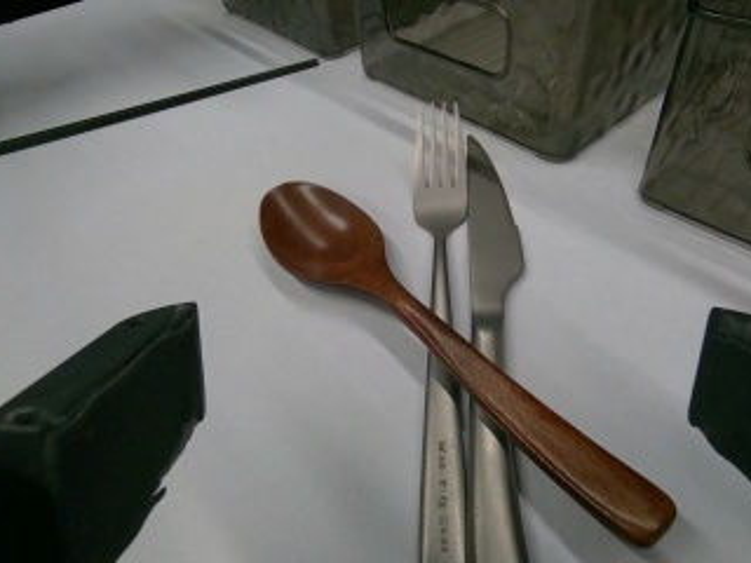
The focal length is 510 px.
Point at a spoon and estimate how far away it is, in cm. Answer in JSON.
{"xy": [322, 238], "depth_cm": 19.3}
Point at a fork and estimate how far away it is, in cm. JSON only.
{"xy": [440, 160], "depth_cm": 24.5}
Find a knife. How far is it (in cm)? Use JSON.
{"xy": [496, 538], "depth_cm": 13.0}
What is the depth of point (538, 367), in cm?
16.5
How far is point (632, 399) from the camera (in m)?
0.153
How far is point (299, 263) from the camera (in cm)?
19.1
